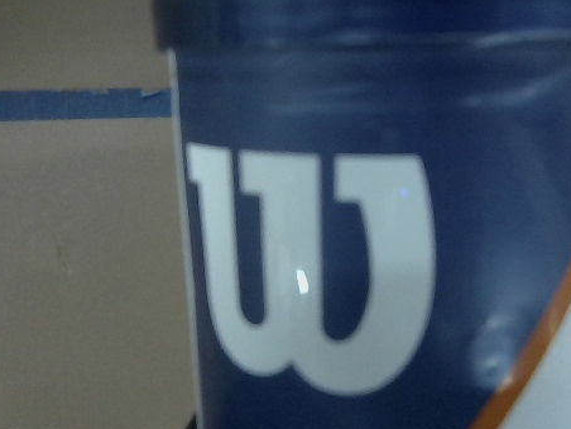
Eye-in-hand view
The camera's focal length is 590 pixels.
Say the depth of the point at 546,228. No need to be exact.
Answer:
Looks like 10 cm.
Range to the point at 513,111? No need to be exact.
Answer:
About 9 cm.
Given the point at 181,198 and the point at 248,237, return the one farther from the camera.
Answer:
I think the point at 181,198.
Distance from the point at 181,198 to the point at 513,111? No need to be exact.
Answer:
My estimate is 12 cm.
